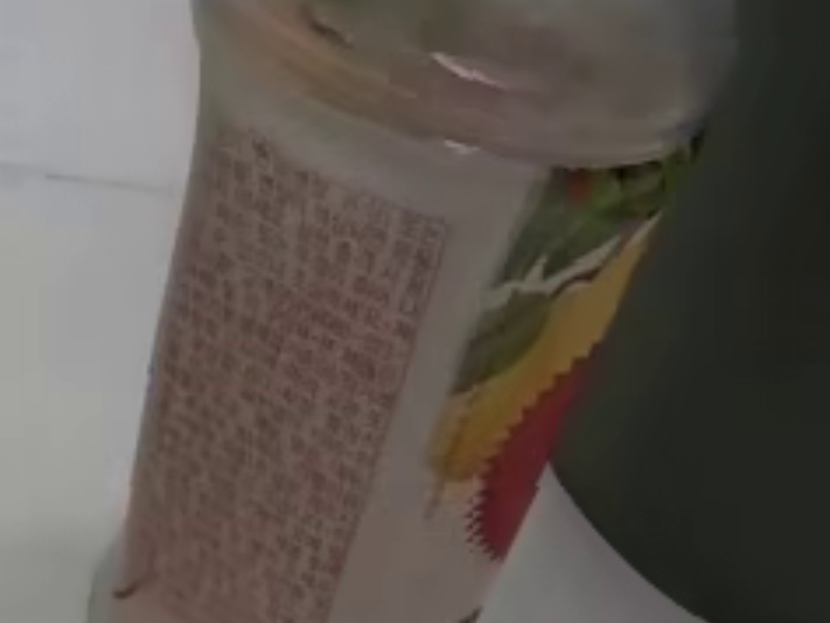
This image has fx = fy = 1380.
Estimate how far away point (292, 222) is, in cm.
16.4
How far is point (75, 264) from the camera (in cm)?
34.6
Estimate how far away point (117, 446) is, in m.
0.304
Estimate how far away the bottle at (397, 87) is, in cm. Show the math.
Physical size ≈ 5.9 cm
Endpoints: (202, 55), (696, 136)
Size in the image = √((696 − 202)² + (136 − 55)²) = 501 px
Depth = focal length × physical size ÷ size in the image = 1380 × 5.9 ÷ 501 = 16.3 cm
